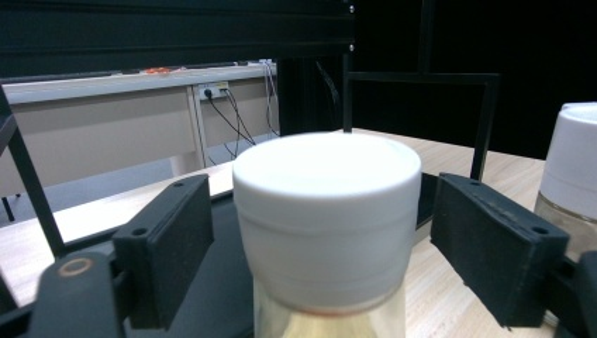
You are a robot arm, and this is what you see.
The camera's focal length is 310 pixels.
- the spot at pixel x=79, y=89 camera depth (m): 1.079
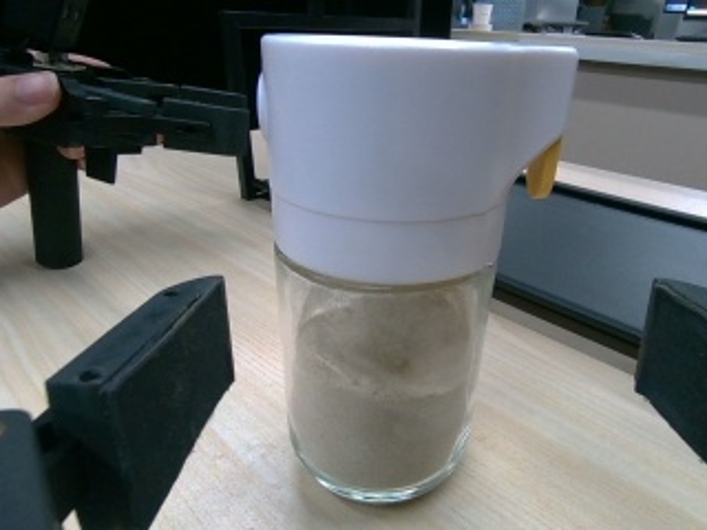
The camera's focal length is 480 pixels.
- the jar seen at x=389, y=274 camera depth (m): 0.118
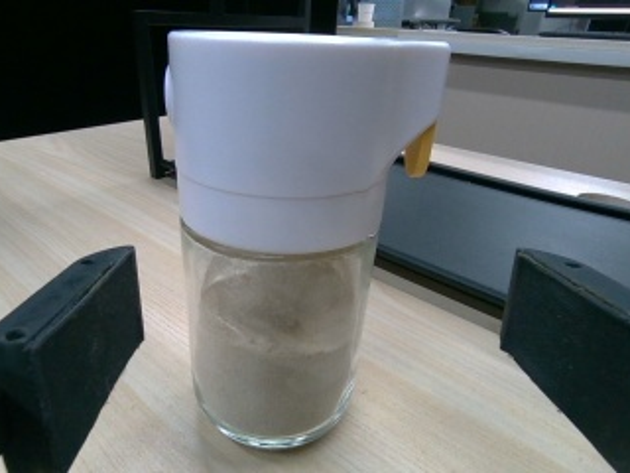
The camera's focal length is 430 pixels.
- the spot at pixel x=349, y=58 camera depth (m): 0.098
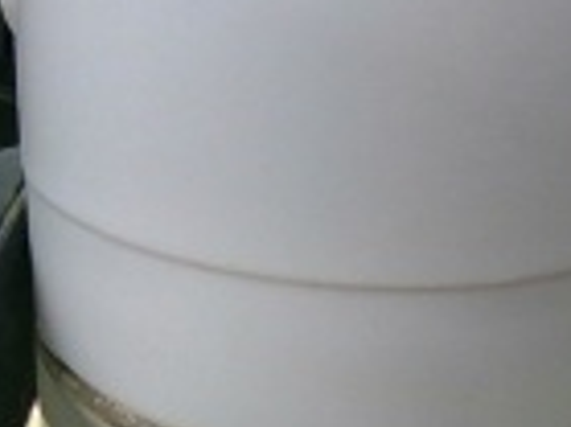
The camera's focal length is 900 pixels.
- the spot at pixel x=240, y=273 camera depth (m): 0.059
